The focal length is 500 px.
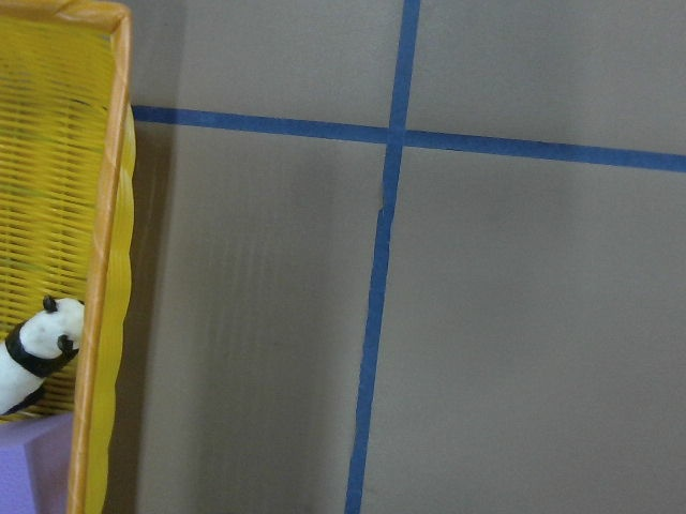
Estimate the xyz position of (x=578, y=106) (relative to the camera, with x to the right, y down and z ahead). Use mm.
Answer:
(141, -90, 299)

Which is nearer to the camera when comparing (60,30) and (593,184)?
(60,30)

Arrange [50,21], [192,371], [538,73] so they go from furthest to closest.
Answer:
[192,371] → [538,73] → [50,21]

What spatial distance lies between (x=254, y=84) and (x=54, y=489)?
26.7cm

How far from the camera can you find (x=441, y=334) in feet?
1.024

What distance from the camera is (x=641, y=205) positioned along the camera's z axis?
299 mm

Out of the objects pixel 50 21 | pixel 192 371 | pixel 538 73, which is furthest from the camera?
pixel 192 371

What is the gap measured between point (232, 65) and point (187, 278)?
13.9 centimetres

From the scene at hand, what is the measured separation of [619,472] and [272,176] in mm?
285

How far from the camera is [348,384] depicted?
0.318 meters

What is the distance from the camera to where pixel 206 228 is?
32.0 centimetres

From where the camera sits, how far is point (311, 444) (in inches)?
12.66

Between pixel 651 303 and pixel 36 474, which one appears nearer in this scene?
pixel 36 474

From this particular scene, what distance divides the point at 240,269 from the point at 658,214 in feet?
0.851

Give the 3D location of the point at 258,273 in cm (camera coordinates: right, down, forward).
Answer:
(-5.5, 1.2, 31.9)

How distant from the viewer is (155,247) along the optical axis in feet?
1.059

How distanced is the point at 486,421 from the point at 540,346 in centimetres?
5.8

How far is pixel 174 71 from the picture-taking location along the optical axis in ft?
1.040

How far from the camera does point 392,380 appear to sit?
316 mm

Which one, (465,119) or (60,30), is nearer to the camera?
(60,30)

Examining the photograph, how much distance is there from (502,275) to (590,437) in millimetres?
115

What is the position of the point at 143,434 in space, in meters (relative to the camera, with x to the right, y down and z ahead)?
(-0.134, 0.119, 0.329)

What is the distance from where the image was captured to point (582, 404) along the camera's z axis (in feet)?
1.007
